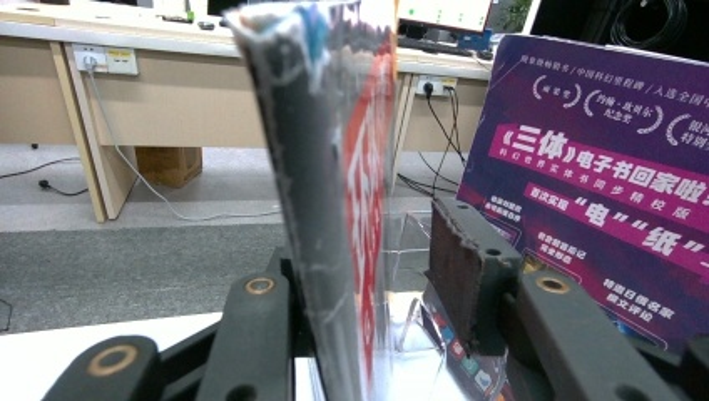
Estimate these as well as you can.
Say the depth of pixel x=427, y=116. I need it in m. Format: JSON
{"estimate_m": 1.560}
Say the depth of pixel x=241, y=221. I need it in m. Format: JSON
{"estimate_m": 1.577}
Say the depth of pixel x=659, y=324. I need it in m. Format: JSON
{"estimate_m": 0.175}
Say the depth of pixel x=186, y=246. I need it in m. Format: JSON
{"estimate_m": 1.384}
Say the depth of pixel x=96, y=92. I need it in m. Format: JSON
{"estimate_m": 1.202}
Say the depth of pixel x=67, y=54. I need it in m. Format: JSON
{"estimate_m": 1.115}
